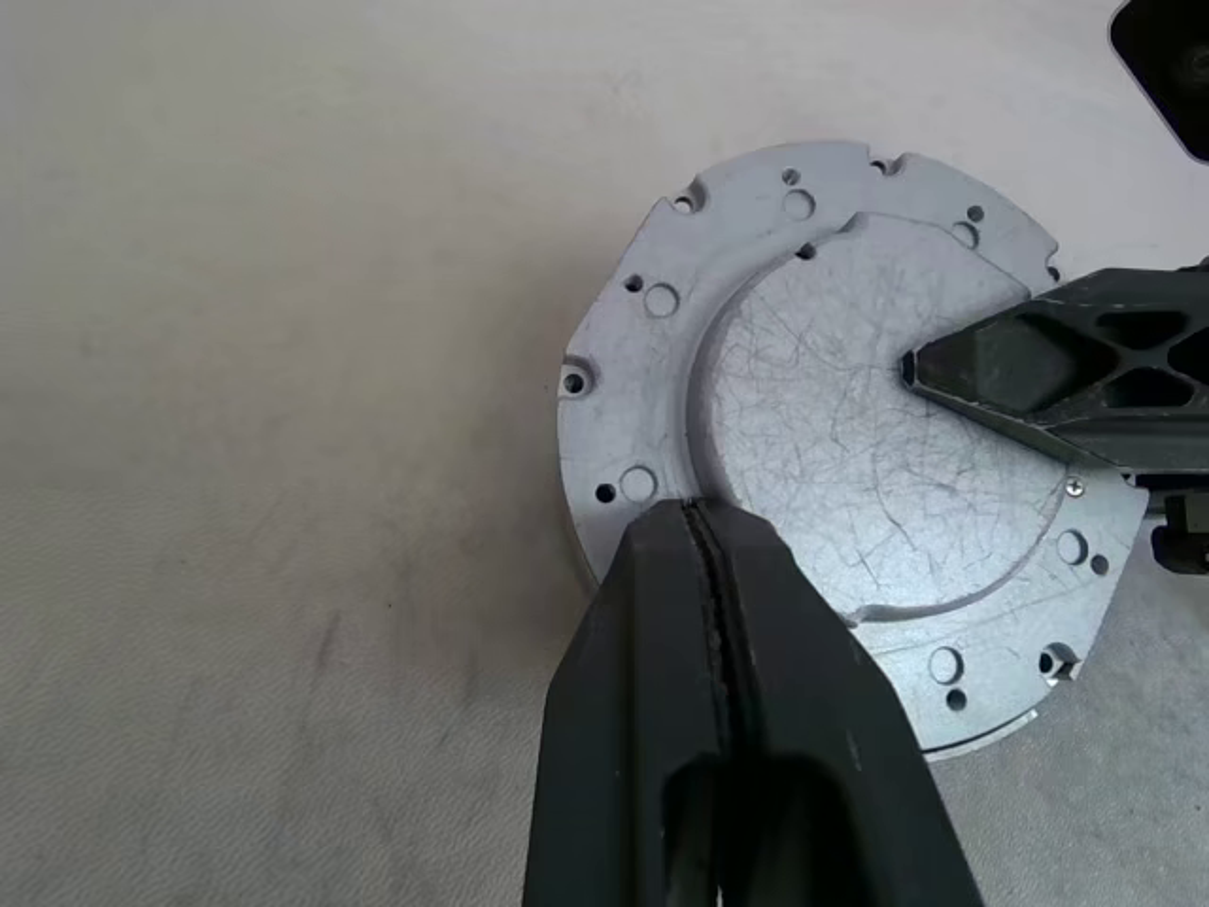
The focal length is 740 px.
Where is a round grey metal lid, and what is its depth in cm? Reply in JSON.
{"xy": [732, 359], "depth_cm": 10.9}
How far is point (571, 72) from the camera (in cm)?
20.2
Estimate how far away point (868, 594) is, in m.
0.105
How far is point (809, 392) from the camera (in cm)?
11.1
